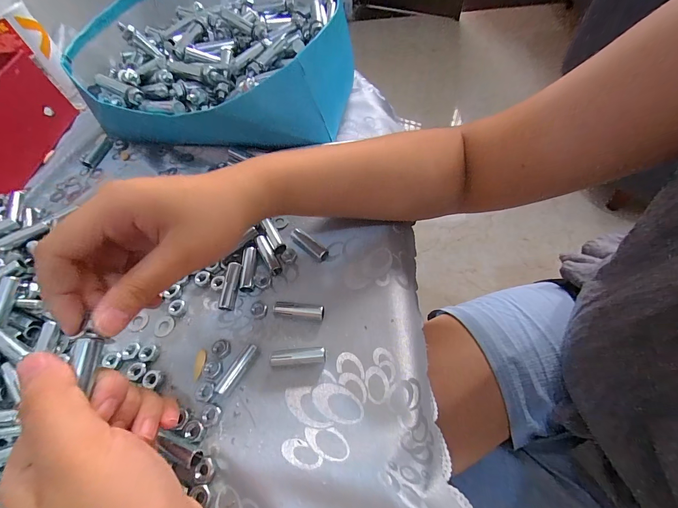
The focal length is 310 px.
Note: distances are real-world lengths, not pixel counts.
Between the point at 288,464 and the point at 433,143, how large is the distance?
0.866 feet

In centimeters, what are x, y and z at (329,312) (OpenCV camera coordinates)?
(-0.7, 4.6, 24.5)

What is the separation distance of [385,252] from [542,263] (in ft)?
3.339

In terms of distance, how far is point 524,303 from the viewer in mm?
353

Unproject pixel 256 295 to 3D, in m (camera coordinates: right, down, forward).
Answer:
(-0.068, 0.034, 0.259)

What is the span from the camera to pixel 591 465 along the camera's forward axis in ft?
0.905

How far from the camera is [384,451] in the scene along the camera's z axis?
19.2 cm

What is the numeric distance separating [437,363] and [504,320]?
0.097 metres

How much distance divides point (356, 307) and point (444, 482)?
0.126 metres

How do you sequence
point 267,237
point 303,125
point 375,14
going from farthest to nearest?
1. point 375,14
2. point 303,125
3. point 267,237

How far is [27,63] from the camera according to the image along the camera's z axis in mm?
354

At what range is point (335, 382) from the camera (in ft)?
0.715

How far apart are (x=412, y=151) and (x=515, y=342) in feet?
0.712

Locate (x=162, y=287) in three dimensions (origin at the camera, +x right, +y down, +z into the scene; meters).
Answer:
(-0.097, 0.018, 0.171)

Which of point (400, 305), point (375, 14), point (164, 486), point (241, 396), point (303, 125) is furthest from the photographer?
point (375, 14)

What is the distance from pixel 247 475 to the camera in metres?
0.192

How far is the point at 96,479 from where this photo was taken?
0.382 ft

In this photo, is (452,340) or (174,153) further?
(174,153)

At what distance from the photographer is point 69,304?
15.1 centimetres

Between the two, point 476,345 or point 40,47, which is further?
point 40,47

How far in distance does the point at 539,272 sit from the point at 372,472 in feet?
3.632

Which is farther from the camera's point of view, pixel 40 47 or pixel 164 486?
pixel 40 47

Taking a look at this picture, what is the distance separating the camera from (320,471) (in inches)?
7.40
